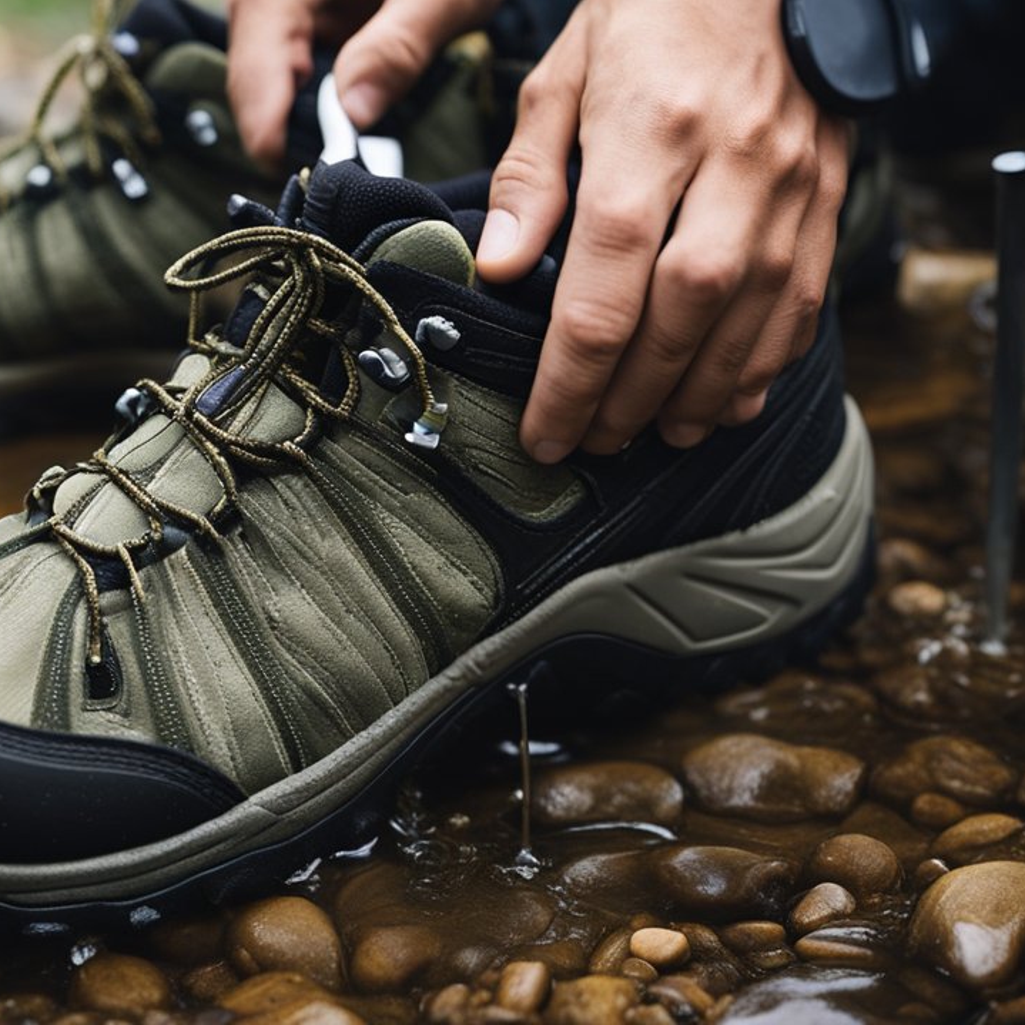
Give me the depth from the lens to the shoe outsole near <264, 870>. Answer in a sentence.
The z-distance from the camera to the shoe outsole near <264, 870> is 48.5 cm.
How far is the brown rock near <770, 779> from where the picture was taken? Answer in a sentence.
From where the picture was taken, the brown rock near <770, 779> is about 52.1 cm away.
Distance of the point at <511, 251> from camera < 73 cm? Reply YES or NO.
YES.
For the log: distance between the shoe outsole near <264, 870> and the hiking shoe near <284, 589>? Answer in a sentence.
distance from the shoe outsole near <264, 870> to the hiking shoe near <284, 589> is roughly 6.4 cm
